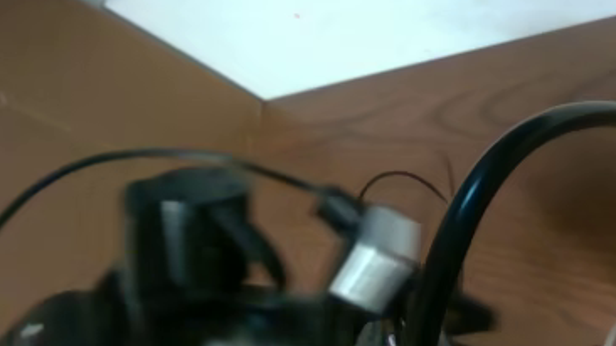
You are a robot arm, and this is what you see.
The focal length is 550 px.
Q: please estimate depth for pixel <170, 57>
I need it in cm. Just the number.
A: 108
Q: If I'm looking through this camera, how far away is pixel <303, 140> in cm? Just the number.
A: 100
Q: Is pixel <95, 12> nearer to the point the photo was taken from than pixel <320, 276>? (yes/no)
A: no
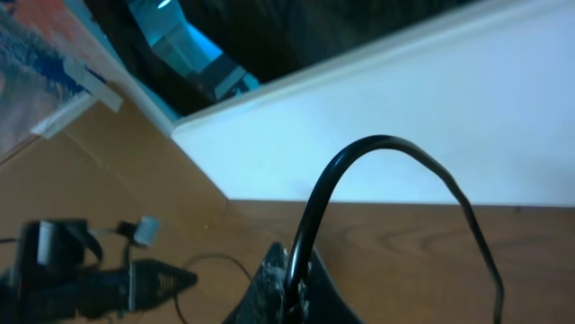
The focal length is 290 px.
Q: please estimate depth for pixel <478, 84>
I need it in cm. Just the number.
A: 44
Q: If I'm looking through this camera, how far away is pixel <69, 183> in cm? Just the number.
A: 84
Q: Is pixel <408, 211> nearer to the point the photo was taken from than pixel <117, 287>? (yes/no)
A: no
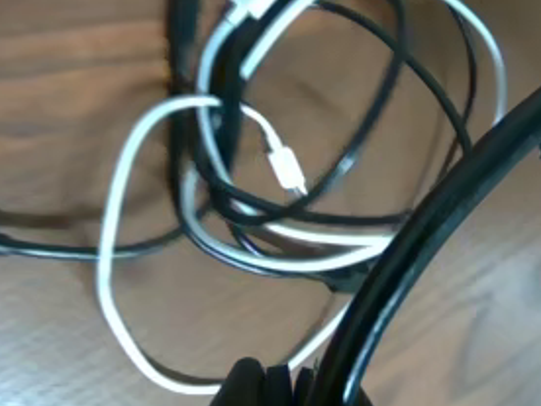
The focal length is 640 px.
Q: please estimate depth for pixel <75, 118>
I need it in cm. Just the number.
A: 23
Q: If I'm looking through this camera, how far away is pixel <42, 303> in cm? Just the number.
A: 23
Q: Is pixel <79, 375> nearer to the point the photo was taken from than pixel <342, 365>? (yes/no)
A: no
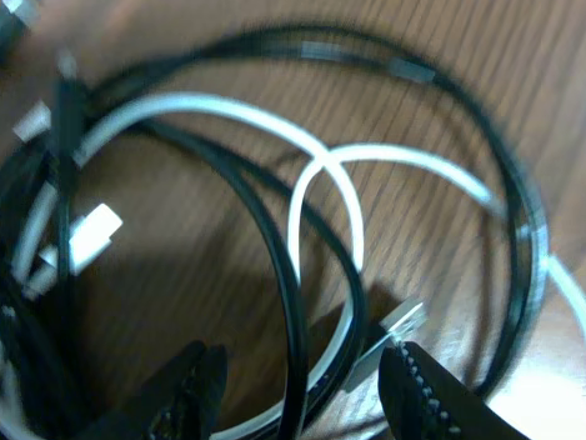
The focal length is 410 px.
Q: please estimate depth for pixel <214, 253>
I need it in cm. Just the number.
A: 13
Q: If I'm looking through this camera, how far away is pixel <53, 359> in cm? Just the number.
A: 12
